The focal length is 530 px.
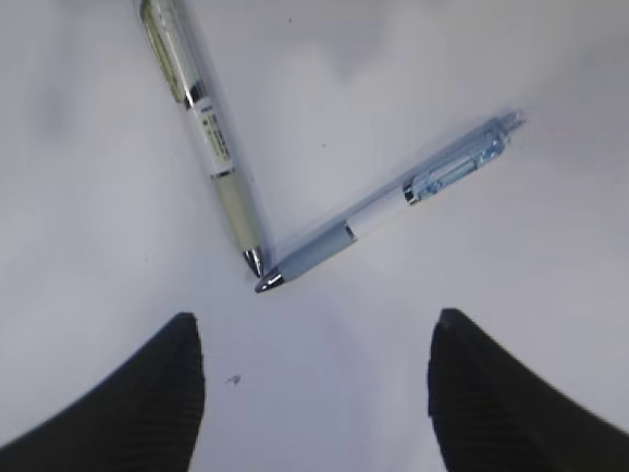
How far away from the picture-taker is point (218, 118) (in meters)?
0.241

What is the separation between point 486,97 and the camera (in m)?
0.240

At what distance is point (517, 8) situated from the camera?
22.9 centimetres

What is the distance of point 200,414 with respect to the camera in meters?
0.117

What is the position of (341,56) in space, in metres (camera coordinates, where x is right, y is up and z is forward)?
(0.012, 0.080, 0.233)

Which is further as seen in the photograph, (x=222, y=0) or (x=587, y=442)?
(x=222, y=0)

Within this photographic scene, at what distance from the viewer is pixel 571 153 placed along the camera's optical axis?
249 mm

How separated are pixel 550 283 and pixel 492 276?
0.030m

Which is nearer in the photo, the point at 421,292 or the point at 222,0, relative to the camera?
the point at 222,0

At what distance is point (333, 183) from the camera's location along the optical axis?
0.252 meters

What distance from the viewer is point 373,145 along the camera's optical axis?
9.70 inches

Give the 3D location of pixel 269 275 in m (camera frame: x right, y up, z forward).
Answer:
(-0.022, -0.019, 0.259)

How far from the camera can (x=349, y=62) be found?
0.234 m

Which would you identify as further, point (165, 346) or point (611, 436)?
point (165, 346)

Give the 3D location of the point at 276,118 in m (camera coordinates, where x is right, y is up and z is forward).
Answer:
(-0.017, 0.054, 0.242)

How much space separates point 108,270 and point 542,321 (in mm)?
220

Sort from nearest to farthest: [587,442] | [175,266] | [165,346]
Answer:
[587,442] → [165,346] → [175,266]

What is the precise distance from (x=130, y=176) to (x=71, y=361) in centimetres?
10.4

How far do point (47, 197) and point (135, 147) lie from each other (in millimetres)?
49

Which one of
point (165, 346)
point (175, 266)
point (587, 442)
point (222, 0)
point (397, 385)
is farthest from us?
point (397, 385)

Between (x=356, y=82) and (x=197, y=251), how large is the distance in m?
0.111

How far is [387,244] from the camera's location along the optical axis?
0.262 meters
